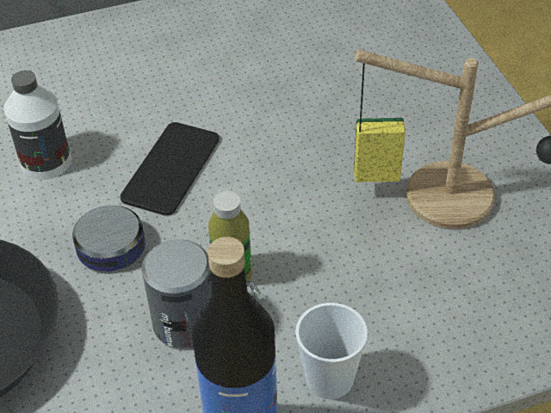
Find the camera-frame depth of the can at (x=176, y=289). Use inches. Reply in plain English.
Depth: 40.5 in.

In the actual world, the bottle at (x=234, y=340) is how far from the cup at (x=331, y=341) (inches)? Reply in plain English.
Best guess: 9.2 in.

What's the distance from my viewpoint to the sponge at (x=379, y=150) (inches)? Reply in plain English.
The sponge at (x=379, y=150) sits about 46.8 in away.

